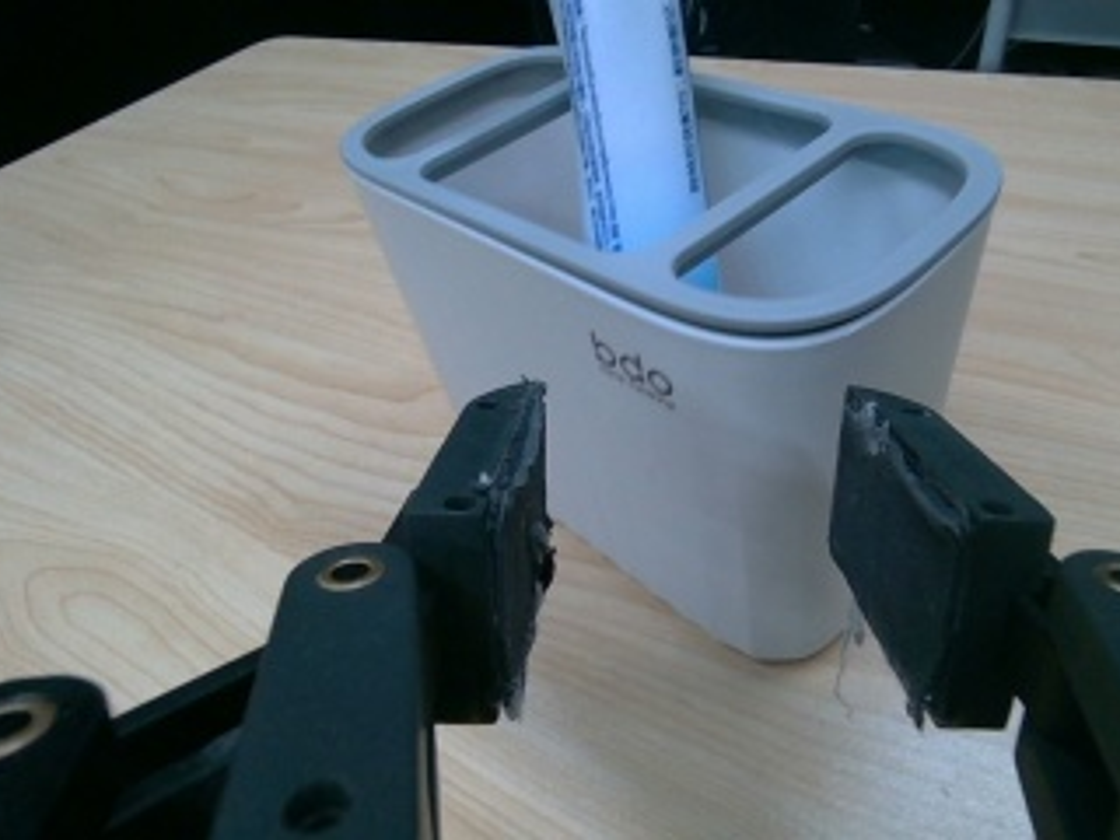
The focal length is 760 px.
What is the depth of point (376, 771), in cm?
5.1
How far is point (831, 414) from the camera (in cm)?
12.8
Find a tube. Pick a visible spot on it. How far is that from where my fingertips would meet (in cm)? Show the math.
Where the fingertips would meet: pixel (688, 478), depth ~ 11.2 cm
Tube: pixel (635, 120), depth ~ 16.1 cm
Ahead = object depth - fingertip depth = 16.1 - 11.2 = 4.9 cm
Right of the fingertips ~ -0.7 cm
Down from the fingertips ~ -7.2 cm
Straight-line distance = sqrt(ahead**2 + right**2 + down**2) = sqrt(4.9**2 + (-0.7)**2 + (-7.2)**2) = 8.7 cm
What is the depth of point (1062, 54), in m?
1.723
